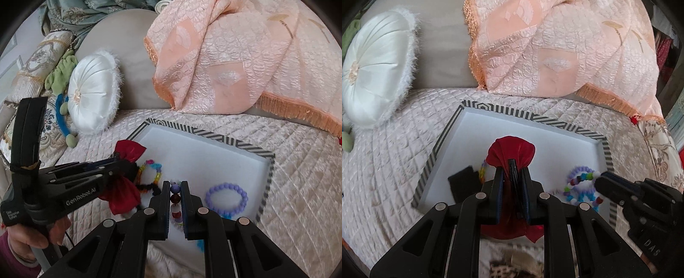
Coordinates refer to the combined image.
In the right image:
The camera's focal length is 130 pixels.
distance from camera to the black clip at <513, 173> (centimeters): 11.0
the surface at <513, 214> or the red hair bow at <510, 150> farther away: red hair bow at <510, 150>
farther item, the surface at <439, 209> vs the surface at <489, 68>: surface at <489, 68>
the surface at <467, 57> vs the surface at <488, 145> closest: surface at <488, 145>
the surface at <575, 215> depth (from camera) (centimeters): 6.4
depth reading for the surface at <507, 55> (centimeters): 26.5
